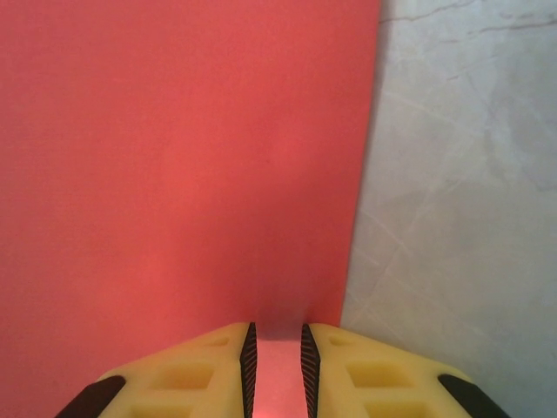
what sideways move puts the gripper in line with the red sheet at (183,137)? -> 0.9 in left
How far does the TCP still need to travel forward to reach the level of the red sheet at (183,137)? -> 0.6 in
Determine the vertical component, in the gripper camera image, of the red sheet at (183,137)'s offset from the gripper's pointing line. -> 2.0 in up
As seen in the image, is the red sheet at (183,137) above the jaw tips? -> yes
